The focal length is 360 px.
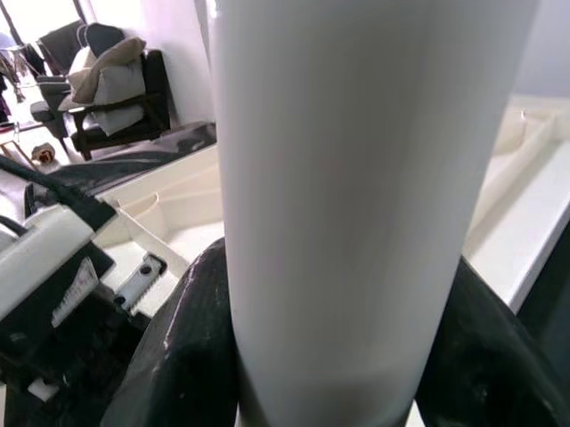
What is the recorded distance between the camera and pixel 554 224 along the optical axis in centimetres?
30.2

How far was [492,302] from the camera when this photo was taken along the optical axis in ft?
0.198

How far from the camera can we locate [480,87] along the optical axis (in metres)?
0.048

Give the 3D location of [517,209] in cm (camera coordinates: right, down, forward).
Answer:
(22.2, 0.1, 34.3)

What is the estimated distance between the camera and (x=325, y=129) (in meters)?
0.049

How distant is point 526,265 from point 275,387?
0.268 metres

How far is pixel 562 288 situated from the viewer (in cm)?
26.1

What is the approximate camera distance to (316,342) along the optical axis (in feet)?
0.175

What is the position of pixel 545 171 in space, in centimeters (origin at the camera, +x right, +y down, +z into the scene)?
(28.5, -4.1, 39.2)

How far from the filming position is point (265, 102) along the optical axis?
0.051 meters

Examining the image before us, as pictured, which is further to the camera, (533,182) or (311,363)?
(533,182)

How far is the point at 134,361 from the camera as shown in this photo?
56 millimetres

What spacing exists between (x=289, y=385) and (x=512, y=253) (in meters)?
0.289

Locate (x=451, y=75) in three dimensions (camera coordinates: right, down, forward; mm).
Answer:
(21, -17, 46)

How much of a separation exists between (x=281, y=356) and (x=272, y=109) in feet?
0.121

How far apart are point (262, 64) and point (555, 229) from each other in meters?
0.340

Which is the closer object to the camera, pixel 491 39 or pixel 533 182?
pixel 491 39

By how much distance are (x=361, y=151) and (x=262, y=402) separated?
44 millimetres

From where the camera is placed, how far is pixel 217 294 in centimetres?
6.1

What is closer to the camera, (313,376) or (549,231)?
(313,376)
